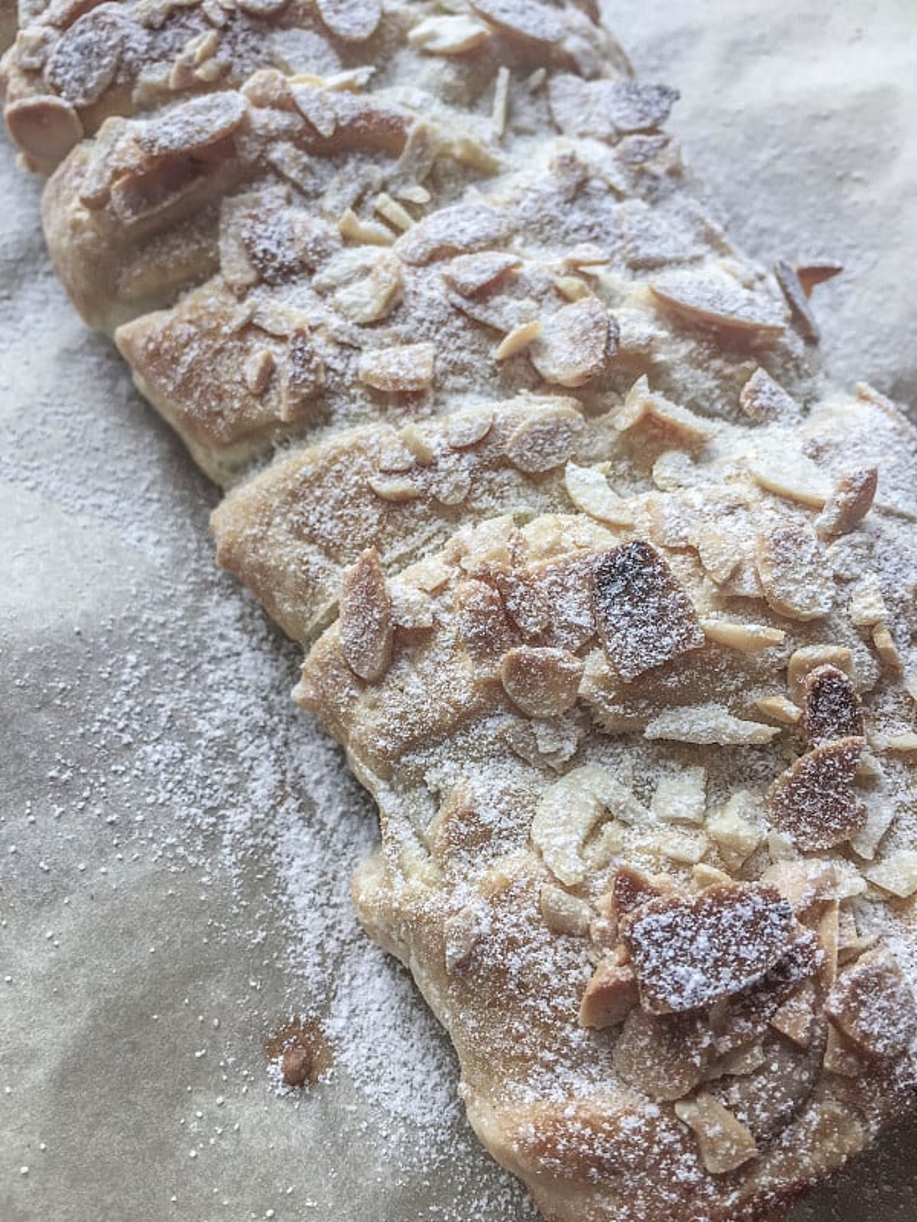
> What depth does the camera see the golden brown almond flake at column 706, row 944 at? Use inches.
7.4 inches
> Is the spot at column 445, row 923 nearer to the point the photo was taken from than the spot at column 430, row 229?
Yes
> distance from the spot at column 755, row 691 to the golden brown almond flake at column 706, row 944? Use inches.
1.3 inches
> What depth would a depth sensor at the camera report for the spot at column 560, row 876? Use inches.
7.8 inches
